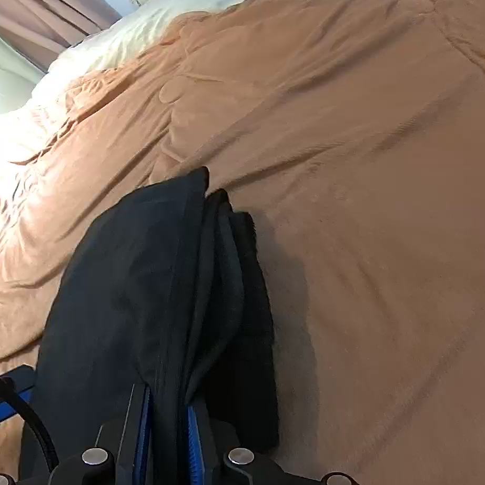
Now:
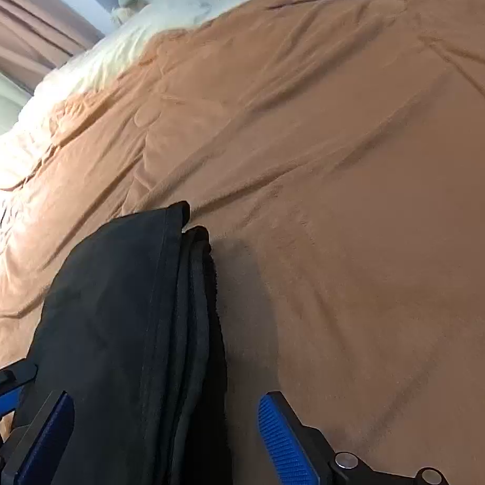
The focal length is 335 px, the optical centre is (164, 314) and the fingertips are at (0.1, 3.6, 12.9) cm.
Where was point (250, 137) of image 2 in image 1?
[283, 116]
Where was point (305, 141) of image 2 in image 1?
[342, 123]
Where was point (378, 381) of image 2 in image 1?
[420, 348]
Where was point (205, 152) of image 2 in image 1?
[239, 128]
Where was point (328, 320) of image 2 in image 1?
[372, 289]
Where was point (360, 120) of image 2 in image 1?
[394, 108]
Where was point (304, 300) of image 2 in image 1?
[348, 269]
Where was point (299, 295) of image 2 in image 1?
[342, 265]
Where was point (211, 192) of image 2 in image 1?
[248, 165]
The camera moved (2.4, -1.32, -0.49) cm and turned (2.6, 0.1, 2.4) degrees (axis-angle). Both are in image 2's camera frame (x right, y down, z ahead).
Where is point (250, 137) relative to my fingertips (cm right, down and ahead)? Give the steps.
Same point in image 1: (283, 116)
Lens distortion: too large to triangulate
Depth by eye ~ 25.7 cm
Right of the camera ~ 7.5 cm
Down from the camera ~ -15.6 cm
From the fingertips = (right, down, depth) - fingertips = (7.5, -15.6, 25.7) - (0.1, 3.6, 12.9) = (7.4, -19.2, 12.8) cm
If I closed now, would that point be between the fingertips? no
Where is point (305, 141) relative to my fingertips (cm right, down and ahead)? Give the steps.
Same point in image 1: (342, 123)
Lens distortion: too large to triangulate
Depth by eye ~ 21.7 cm
Right of the camera ~ 10.9 cm
Down from the camera ~ -13.4 cm
From the fingertips = (right, down, depth) - fingertips = (10.9, -13.4, 21.7) - (0.1, 3.6, 12.9) = (10.8, -17.0, 8.8) cm
If I closed now, would that point be between the fingertips? no
